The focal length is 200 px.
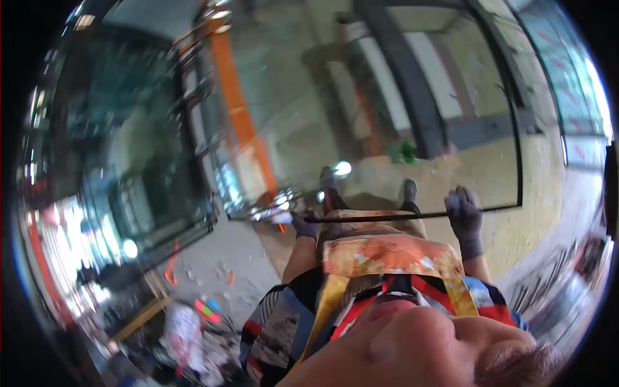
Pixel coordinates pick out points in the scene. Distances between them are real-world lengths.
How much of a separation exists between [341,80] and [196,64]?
3.399 feet

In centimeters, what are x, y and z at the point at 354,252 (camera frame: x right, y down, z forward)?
(4.9, 8.3, 25.4)

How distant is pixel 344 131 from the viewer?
125.1cm

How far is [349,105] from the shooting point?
1.188 meters

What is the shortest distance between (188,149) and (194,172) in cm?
16.8

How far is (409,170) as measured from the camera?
117.5cm

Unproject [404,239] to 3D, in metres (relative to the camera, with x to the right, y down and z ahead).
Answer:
(0.123, 0.068, 0.255)

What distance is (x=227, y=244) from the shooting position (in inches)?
54.48

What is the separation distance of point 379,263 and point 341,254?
0.053m

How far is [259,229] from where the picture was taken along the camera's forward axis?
1.357m

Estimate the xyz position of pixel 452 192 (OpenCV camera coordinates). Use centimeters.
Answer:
(34.7, 0.6, 42.3)

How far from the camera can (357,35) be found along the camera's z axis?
2.457ft

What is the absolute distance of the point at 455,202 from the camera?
41.0 centimetres

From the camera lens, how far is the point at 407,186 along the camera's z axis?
3.724ft

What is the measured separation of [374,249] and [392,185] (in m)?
1.035

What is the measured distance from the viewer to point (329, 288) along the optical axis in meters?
0.207
